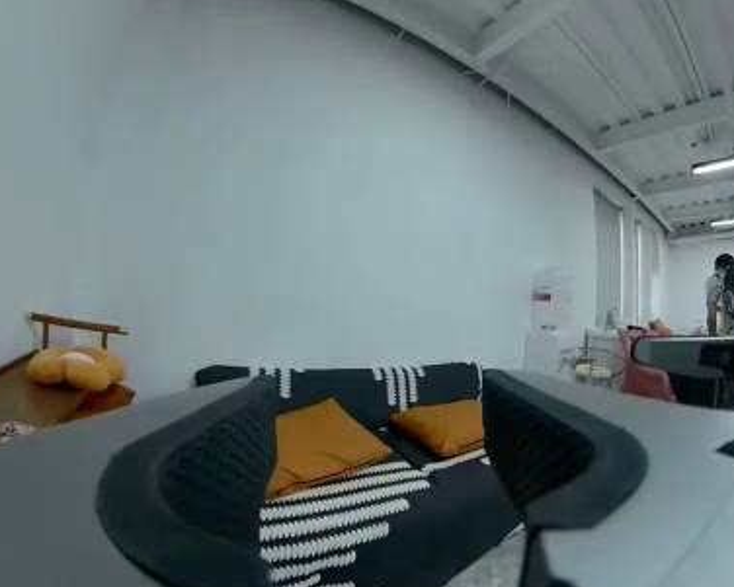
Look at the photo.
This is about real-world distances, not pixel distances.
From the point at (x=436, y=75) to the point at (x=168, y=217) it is 1.73 m.
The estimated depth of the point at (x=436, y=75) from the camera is 1.50 m.
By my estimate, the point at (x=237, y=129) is 1.06 m from the camera.
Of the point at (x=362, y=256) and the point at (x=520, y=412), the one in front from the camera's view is the point at (x=520, y=412).
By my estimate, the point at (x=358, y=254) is 1.35 m from the camera.
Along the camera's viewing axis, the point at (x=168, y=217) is 0.99 m out.
